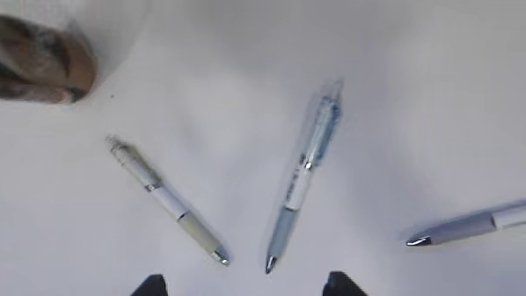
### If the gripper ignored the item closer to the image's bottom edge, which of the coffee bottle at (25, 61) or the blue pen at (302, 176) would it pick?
The coffee bottle.

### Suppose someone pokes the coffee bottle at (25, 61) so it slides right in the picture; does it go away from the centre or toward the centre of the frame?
Toward the centre.

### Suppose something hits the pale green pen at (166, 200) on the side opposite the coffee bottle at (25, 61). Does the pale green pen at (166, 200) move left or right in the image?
Left.

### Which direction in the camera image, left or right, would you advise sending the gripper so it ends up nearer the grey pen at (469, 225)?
Right.

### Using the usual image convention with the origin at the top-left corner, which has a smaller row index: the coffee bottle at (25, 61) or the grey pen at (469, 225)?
The coffee bottle.

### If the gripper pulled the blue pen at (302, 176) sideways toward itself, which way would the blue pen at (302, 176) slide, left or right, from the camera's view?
Left.

